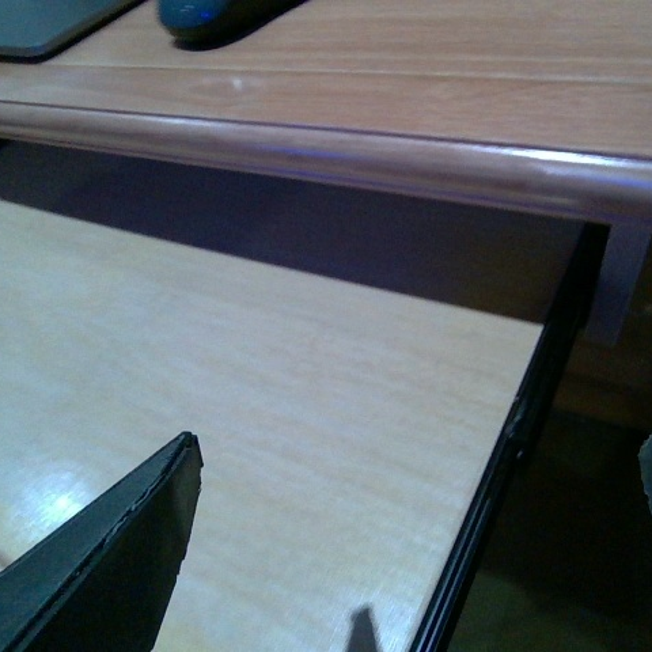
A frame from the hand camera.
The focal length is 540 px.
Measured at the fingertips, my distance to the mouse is 290 mm.
